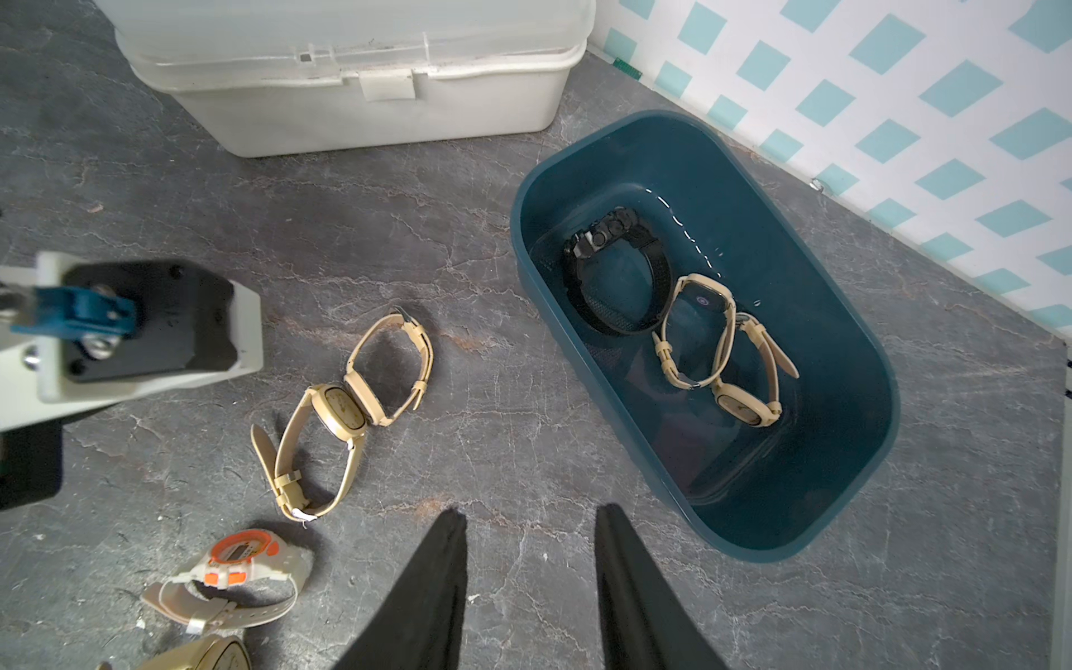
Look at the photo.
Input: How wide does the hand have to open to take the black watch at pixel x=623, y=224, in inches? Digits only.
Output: 3.1
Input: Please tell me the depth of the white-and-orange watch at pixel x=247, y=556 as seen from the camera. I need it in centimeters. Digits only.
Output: 19.4
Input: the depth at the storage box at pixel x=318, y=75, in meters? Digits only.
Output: 0.217
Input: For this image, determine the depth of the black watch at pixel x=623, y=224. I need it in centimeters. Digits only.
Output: 25.1
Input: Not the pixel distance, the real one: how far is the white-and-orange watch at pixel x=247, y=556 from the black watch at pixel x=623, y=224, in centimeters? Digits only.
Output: 27.9
